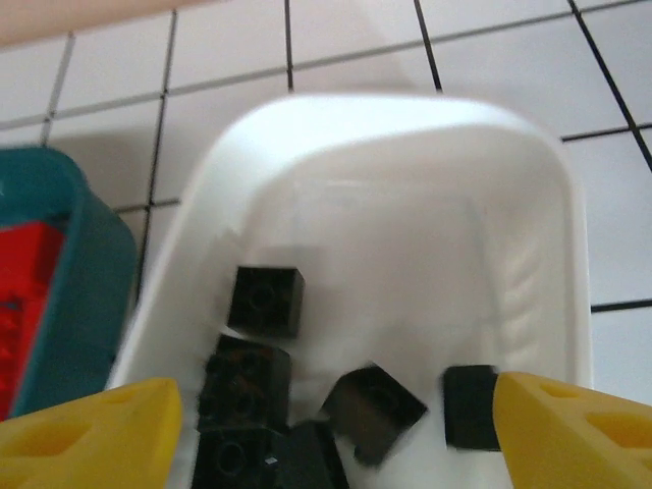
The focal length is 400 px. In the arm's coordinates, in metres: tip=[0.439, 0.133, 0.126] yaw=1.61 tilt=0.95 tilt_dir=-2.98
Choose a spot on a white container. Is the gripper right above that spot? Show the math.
White container: at (408, 184)
Spot straight below the gripper: (368, 421)
Offset right in the picture ~ 0.029 m
Offset up in the picture ~ 0.123 m
Picture right, in the arm's axes = (cos(yaw), sin(yaw)) = (cos(1.61), sin(1.61)) = (-0.039, 0.999)
Picture up, in the arm's axes = (-sin(yaw), cos(yaw)) = (-0.999, -0.039)
Move = offset right * picture right + offset up * picture up = 0.029 * (-0.039, 0.999) + 0.123 * (-0.999, -0.039) = (-0.124, 0.024) m
New position = tip + move = (0.439, 0.133) + (-0.124, 0.024) = (0.315, 0.157) m
Length of the move = sqrt((-0.124)**2 + 0.024**2) = 0.126 m
Lined up (within 0.02 m)? 0.126 >= 0.02, so no
